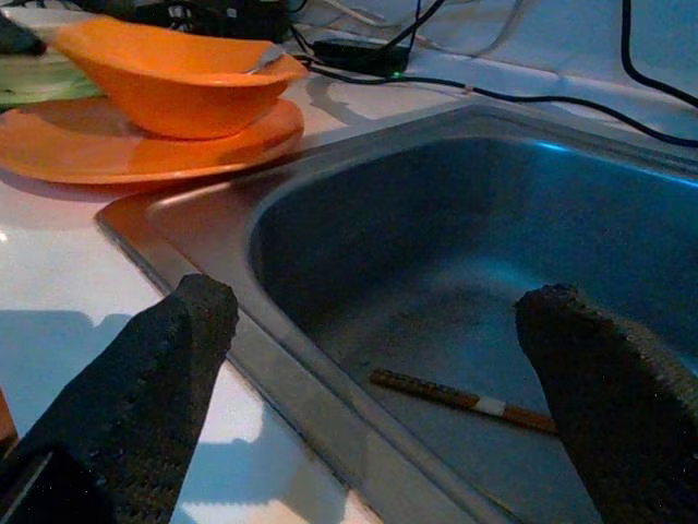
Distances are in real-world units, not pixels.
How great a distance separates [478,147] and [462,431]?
0.825 feet

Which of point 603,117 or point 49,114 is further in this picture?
point 603,117

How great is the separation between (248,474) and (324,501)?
0.078 ft

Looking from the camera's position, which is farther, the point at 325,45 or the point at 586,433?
the point at 325,45

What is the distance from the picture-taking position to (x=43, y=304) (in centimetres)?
18.5

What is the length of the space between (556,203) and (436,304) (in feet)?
0.49

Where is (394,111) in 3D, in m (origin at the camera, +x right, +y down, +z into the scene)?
(0.046, -0.150, 0.454)

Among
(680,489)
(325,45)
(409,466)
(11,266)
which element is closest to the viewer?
(680,489)

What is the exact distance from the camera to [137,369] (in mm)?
62

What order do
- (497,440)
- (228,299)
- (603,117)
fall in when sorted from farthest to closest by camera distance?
(603,117) > (497,440) > (228,299)

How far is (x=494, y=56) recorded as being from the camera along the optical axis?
51.1 cm

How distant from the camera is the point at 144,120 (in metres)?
0.30

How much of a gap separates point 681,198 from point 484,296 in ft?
0.60

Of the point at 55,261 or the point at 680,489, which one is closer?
the point at 680,489

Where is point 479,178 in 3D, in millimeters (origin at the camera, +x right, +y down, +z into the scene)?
(124, -76, 422)

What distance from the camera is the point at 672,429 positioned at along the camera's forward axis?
0.06 m

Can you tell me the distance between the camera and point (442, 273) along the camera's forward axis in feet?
1.49

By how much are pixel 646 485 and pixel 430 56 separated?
1.912 ft

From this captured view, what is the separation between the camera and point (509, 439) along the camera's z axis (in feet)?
1.11

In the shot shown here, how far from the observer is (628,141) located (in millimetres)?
408

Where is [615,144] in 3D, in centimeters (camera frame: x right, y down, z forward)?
(23.7, -10.0, 39.0)

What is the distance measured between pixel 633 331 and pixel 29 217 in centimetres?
28.3

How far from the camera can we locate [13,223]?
0.776 feet
